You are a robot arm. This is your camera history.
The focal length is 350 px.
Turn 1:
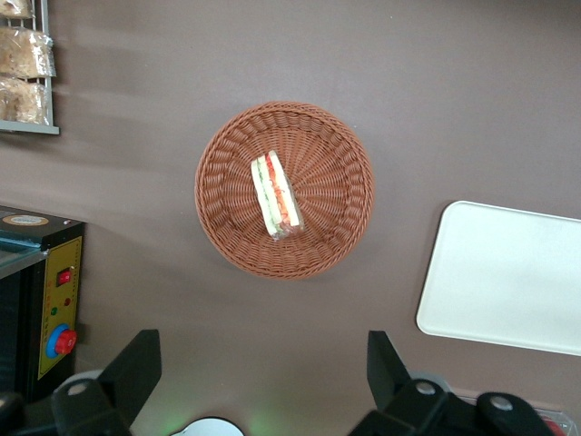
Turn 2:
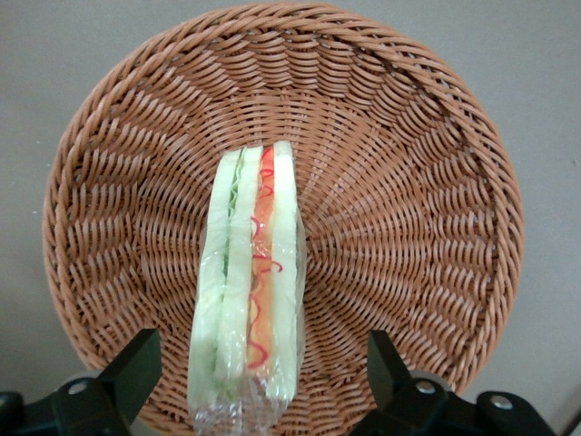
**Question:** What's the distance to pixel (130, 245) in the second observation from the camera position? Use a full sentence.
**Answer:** From the lens, pixel (130, 245) in the second observation is about 25.7 centimeters away.

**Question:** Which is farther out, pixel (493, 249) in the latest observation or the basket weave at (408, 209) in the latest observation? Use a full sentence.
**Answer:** Out of pixel (493, 249) in the latest observation and the basket weave at (408, 209) in the latest observation, the one further from the camera is the basket weave at (408, 209) in the latest observation.

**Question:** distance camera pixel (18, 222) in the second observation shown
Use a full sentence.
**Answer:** From the look of it, pixel (18, 222) in the second observation shown is 27.0 centimeters from the camera.

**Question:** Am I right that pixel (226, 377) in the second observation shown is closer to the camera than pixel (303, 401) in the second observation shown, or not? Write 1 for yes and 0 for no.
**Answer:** 1

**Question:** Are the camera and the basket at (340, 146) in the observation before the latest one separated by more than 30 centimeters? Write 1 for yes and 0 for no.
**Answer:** 1

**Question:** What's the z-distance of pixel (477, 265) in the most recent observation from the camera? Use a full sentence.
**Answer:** Seen from the camera, pixel (477, 265) in the most recent observation lies at a depth of 22.3 centimeters.

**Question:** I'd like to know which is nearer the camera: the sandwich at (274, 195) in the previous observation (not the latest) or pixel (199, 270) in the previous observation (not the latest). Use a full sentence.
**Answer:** Of the sandwich at (274, 195) in the previous observation (not the latest) and pixel (199, 270) in the previous observation (not the latest), the camera is closer to the sandwich at (274, 195) in the previous observation (not the latest).

